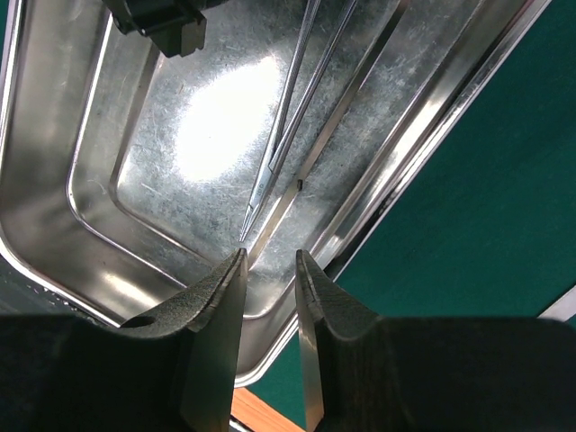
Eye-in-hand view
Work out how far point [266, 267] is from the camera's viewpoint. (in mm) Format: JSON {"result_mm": 198}
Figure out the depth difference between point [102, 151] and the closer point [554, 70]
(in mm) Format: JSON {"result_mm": 53}
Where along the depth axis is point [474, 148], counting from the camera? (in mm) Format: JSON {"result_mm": 152}
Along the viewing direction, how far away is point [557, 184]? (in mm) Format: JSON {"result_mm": 150}
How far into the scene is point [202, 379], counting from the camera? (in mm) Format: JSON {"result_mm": 72}
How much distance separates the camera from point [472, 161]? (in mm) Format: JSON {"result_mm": 154}
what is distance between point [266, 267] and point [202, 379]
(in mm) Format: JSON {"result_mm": 126}
